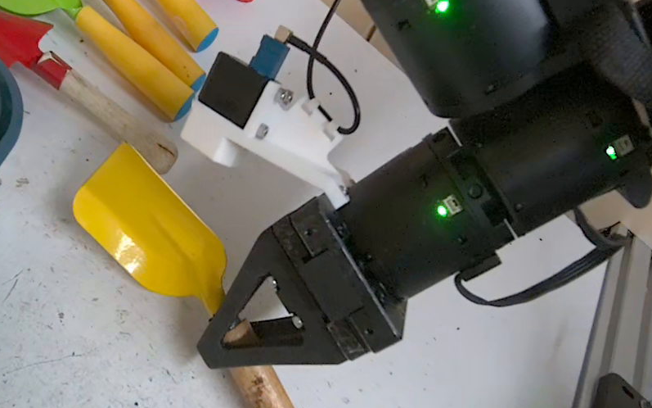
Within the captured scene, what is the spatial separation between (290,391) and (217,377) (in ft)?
0.16

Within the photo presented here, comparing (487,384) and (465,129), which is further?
(487,384)

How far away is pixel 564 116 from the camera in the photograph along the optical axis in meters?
0.23

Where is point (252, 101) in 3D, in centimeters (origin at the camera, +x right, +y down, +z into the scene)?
(-3.8, -4.7, 27.4)

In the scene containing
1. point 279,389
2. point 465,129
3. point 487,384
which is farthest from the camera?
point 487,384

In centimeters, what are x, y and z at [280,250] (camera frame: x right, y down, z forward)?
(-2.3, 2.1, 26.1)

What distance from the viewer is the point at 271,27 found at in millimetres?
555

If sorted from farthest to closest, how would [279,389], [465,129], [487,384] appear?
[487,384] → [279,389] → [465,129]

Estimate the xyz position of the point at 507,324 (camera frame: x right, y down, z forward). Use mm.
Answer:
(135, 91, 488)

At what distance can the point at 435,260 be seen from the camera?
25.5 cm

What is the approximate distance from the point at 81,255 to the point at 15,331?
6.1 centimetres

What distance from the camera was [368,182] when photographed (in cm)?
26.3

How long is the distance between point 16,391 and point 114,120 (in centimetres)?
17.9

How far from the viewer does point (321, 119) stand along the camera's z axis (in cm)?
28.9

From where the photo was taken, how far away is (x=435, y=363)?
0.42m

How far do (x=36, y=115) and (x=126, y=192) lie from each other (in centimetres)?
9.7

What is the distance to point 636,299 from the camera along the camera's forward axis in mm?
619

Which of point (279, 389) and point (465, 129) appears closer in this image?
point (465, 129)

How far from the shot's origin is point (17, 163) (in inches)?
12.24

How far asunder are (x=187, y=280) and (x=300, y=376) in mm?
93

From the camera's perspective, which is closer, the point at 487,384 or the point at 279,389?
the point at 279,389

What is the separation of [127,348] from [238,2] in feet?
1.22

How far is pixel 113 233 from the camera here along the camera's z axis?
29.9 cm
